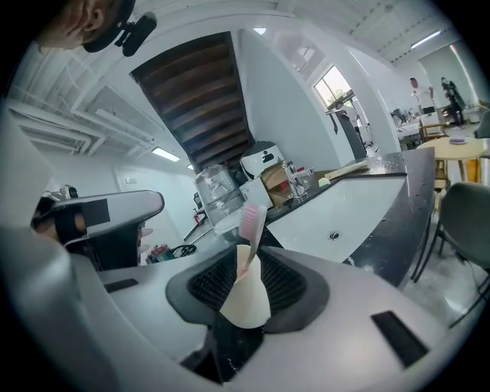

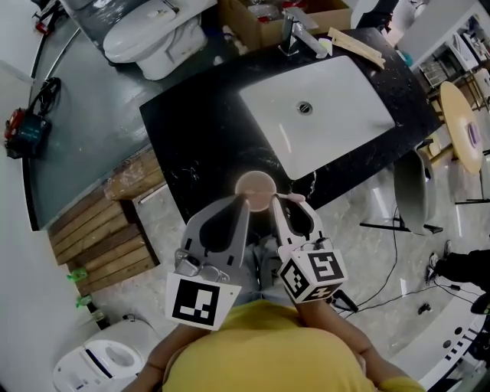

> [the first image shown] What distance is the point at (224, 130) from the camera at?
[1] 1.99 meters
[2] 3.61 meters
1
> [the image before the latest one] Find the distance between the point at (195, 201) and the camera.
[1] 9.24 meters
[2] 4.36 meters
2
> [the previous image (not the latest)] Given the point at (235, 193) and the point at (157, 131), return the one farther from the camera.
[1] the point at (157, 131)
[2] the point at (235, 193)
1
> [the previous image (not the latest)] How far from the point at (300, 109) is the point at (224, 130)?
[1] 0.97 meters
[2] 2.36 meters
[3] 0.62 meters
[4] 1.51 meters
4
